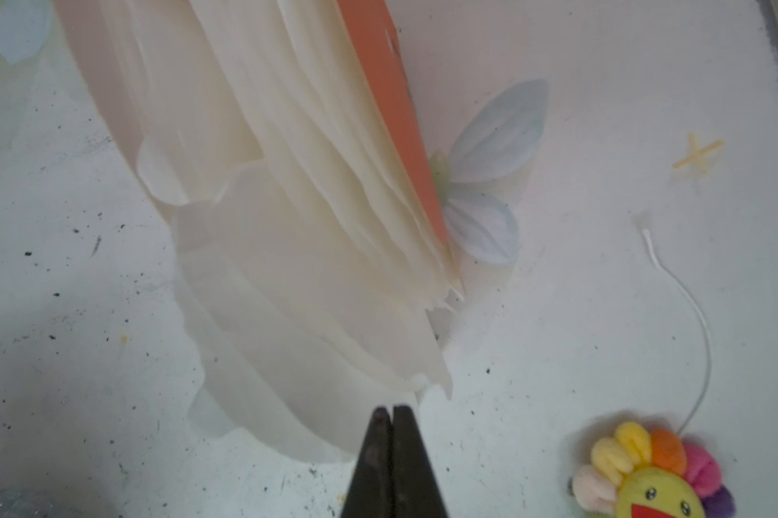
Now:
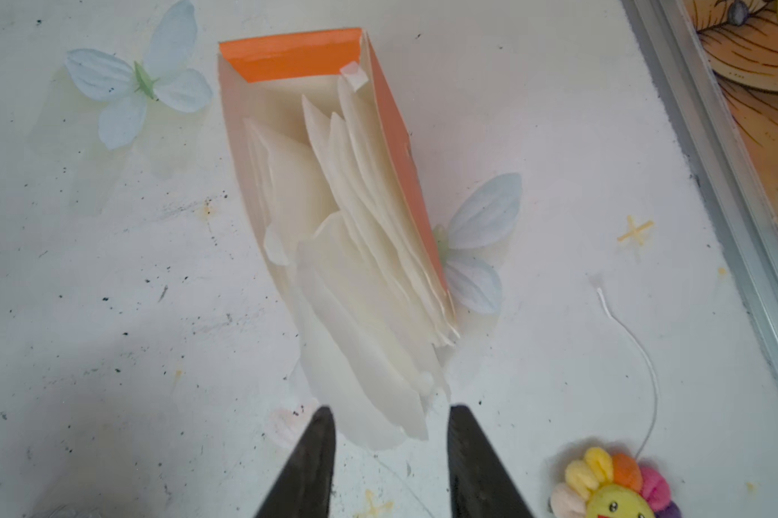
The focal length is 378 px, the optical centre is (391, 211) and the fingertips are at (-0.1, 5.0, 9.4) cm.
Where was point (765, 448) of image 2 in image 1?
out of view
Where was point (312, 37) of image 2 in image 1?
out of view
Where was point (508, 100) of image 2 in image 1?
out of view
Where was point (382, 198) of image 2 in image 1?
[337, 97]
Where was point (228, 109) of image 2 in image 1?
out of view
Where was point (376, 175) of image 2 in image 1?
[326, 57]
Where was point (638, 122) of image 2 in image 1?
[712, 5]
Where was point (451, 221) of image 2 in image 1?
[454, 146]
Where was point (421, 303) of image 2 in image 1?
[404, 258]
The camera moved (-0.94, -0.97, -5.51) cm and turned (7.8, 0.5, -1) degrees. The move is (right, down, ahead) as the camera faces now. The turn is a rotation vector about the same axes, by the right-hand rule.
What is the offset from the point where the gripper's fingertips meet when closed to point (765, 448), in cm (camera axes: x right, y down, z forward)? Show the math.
Same point in image 1: out of view, so can't triangulate
Depth by eye ≈ 22.0 cm
Right of the camera ≈ 21.9 cm
Down from the camera ≈ 12.9 cm
Offset = (right, down, depth) − fingertips = (21.9, 12.9, 22.0) − (-0.1, 5.0, 9.4) = (22.0, 7.9, 12.6) cm
Between the fingers? no
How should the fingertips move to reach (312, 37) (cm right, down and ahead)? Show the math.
Same point in image 1: out of view, so can't triangulate
Depth by eye ≈ 12.9 cm
Right of the camera ≈ -2.7 cm
Down from the camera ≈ -5.5 cm
Offset = (right, down, depth) − fingertips = (-2.7, -5.5, 12.9) − (-0.1, 5.0, 9.4) = (-2.6, -10.5, 3.5) cm
Between the fingers? no
